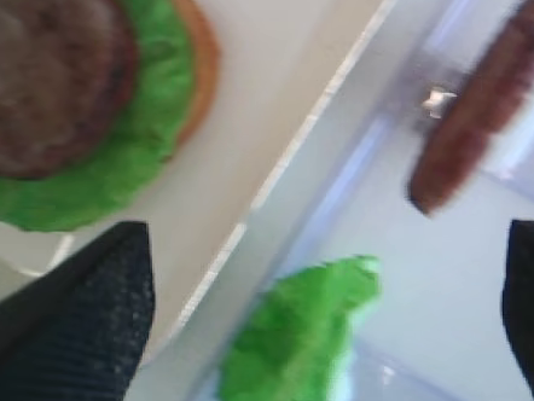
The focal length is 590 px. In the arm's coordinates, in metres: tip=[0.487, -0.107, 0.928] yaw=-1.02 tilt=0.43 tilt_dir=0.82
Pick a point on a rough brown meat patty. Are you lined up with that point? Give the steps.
Rough brown meat patty: pixel (40, 54)
Going straight down, the gripper lands at: (364, 204)
Gap right in the picture ≈ -0.127 m
Gap up in the picture ≈ 0.061 m
Picture right, in the arm's axes = (cos(yaw), sin(yaw)) = (cos(-1.02), sin(-1.02)) = (0.523, -0.852)
Picture up, in the arm's axes = (-sin(yaw), cos(yaw)) = (0.852, 0.523)
Move = gap right · picture right + gap up · picture up = -0.127 · (0.523, -0.852) + 0.061 · (0.852, 0.523) = (-0.014, 0.140) m
Goal = tip + move = (0.487, -0.107) + (-0.014, 0.140) = (0.473, 0.033) m
Length of the move = √((-0.014)² + 0.140²) = 0.141 m
Lined up (within 0.02 m)? 0.141 ≥ 0.02, so no
